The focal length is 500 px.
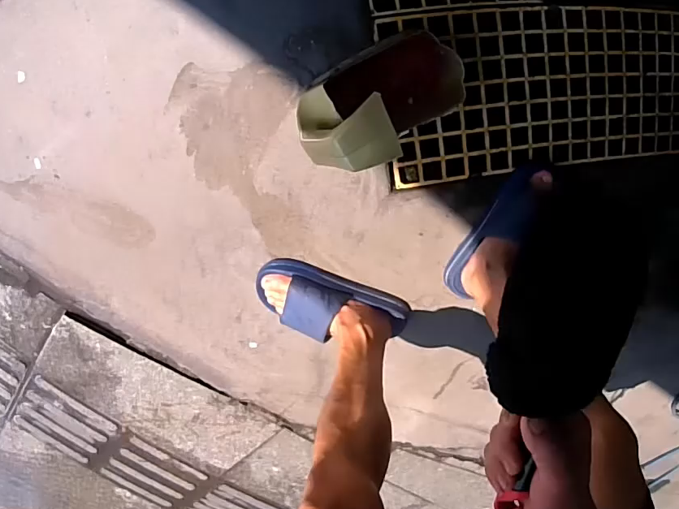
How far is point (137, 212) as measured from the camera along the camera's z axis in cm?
81.5

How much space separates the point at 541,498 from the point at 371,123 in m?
0.36

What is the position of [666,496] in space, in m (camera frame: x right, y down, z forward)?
(1.327, 0.952, 1.512)

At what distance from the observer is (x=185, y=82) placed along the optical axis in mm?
692

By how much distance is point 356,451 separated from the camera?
603 millimetres

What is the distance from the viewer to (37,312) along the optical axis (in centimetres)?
97.2

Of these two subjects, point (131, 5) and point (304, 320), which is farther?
point (304, 320)

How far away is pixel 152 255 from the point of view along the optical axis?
0.87 m

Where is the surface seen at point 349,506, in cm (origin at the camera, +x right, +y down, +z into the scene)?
(1.0, 27.7, 49.9)

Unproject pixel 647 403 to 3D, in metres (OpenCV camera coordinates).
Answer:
(0.838, 0.390, 1.121)

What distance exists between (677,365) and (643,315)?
9.99 inches

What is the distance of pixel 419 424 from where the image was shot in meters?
1.19

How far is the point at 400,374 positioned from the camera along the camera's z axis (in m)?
1.10

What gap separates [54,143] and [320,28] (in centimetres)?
48.5

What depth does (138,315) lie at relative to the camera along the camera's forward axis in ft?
3.18

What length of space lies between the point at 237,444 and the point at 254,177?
73.9cm

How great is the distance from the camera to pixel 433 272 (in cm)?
85.7

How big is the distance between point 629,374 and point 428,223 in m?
0.71

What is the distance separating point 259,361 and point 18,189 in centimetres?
60.7
